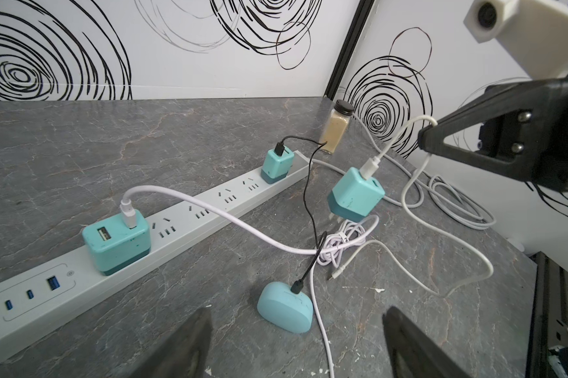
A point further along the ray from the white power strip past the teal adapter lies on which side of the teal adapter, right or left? right
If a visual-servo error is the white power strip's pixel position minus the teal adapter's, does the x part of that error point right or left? left
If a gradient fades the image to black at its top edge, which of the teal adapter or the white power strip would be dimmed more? the teal adapter
